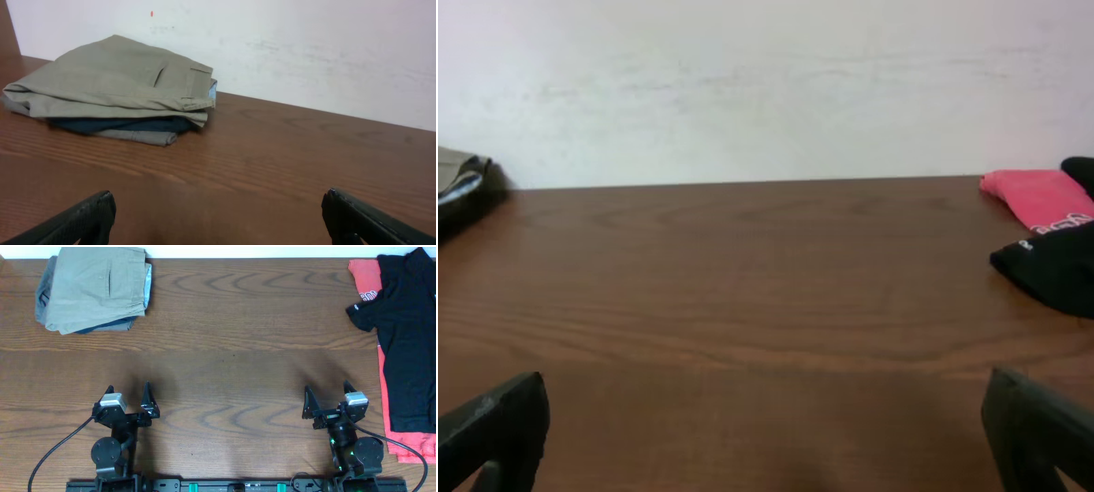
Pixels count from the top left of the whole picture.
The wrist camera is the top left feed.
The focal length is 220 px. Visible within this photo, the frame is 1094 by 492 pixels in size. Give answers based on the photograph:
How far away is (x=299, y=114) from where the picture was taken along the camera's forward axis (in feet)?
1.896

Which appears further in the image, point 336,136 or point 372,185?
point 336,136

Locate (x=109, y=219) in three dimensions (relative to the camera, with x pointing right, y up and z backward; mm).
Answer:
(-46, -40, -91)

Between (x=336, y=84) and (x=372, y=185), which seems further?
(x=336, y=84)

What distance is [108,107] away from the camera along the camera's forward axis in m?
0.345

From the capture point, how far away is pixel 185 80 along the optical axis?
454 millimetres

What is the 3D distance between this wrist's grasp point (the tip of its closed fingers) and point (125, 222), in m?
0.209

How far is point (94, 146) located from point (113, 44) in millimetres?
236

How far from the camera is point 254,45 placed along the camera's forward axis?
1.738ft

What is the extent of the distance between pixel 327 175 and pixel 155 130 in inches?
12.32

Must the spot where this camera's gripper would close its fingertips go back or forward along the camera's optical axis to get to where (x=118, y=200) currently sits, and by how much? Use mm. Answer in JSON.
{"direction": "forward", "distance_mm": 182}

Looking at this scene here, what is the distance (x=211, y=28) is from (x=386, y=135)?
0.526 m

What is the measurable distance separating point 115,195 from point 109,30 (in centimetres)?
42.3

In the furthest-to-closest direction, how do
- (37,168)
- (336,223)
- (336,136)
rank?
(336,136) > (37,168) > (336,223)

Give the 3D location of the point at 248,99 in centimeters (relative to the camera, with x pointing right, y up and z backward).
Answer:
(7.8, 6.6, -60.6)

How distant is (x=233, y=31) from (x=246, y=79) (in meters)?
0.123

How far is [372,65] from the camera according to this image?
54.3 centimetres

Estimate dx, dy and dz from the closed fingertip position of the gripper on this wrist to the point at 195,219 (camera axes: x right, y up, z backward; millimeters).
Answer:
(-29, -87, -178)

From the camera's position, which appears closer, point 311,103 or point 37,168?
point 37,168

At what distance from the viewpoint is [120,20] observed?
0.512m

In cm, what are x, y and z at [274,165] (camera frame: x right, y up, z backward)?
(9.6, -7.5, -38.9)

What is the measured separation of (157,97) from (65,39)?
392 mm

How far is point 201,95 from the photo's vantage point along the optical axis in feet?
1.415

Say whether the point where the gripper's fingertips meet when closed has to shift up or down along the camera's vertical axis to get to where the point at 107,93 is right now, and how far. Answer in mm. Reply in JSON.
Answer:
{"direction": "up", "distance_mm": 81}

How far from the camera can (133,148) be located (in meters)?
0.363

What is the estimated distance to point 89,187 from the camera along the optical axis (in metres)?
0.285

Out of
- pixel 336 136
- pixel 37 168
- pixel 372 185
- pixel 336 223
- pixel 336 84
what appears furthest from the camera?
pixel 336 84
